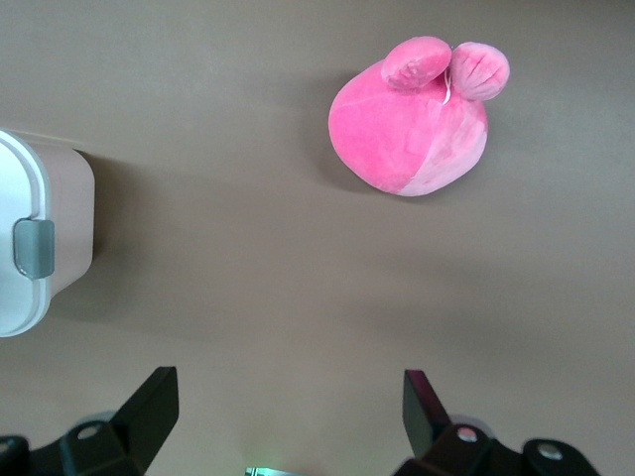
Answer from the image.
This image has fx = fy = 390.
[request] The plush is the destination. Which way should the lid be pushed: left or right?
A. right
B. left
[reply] A
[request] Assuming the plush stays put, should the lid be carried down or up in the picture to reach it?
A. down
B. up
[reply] B
